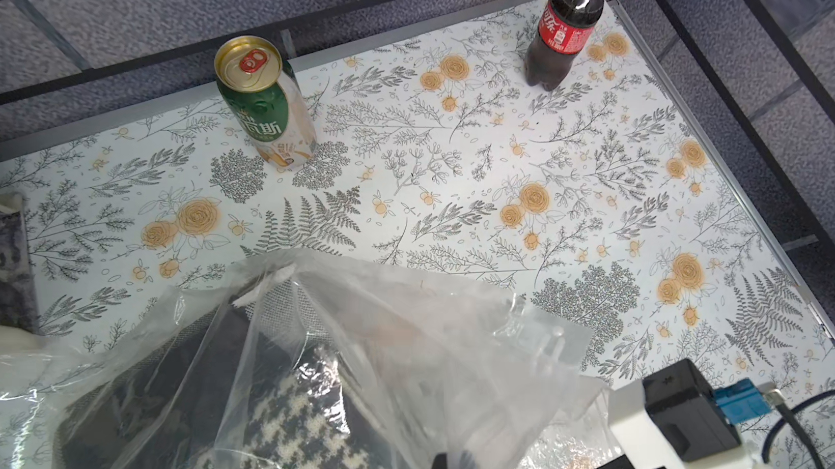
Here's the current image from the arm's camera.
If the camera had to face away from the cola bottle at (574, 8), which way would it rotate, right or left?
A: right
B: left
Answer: B
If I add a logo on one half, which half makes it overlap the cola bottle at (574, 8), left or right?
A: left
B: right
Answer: B
